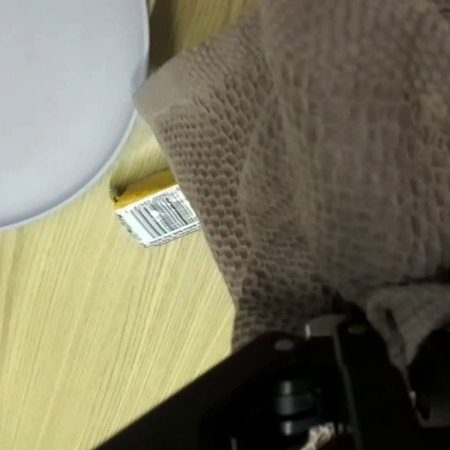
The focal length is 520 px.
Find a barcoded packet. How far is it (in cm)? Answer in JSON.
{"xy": [159, 210], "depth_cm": 30.6}
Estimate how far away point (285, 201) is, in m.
0.149
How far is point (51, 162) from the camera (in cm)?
29.7
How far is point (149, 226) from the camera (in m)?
0.314
